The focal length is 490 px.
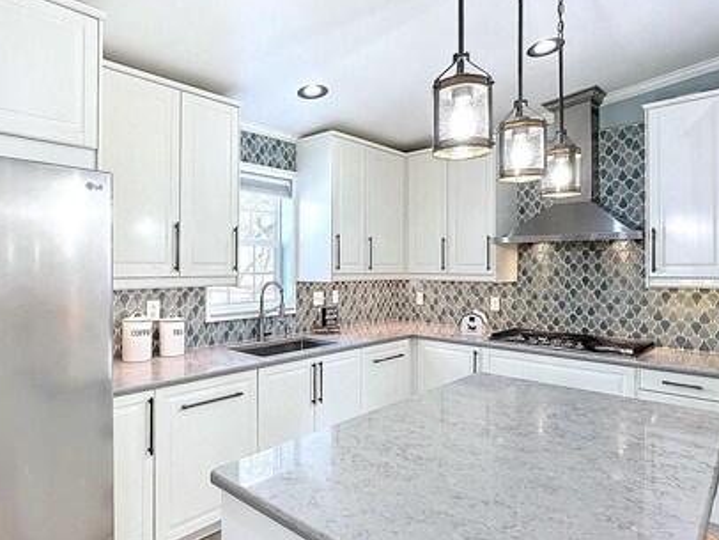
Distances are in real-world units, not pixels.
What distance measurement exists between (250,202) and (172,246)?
1.06 m

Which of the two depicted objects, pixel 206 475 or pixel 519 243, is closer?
pixel 206 475

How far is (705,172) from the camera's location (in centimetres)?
298

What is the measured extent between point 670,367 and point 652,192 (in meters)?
1.06

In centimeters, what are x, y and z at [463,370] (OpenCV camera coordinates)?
(74, 74, 368)

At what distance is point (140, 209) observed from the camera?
7.88ft

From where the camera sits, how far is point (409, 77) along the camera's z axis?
10.2ft

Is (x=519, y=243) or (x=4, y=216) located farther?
(x=519, y=243)

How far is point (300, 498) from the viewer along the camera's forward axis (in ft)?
3.71

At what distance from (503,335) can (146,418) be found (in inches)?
104

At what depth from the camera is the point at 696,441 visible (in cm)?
162

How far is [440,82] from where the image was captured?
48.1 inches

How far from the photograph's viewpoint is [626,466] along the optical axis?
1.40 meters

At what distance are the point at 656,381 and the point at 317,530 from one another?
2.61 metres

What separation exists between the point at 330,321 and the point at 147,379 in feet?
6.09

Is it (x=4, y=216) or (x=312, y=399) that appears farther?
(x=312, y=399)

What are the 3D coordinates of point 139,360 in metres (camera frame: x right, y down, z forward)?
(-1.22, 0.49, 2.56)

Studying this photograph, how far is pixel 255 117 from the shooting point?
3.43 m

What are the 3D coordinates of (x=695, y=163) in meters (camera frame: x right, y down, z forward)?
(1.91, -0.62, 3.02)

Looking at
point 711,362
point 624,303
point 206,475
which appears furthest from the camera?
point 624,303

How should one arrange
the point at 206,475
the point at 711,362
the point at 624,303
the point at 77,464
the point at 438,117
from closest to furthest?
1. the point at 438,117
2. the point at 77,464
3. the point at 206,475
4. the point at 711,362
5. the point at 624,303

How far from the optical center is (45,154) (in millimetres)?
1668

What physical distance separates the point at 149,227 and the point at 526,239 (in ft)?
8.27
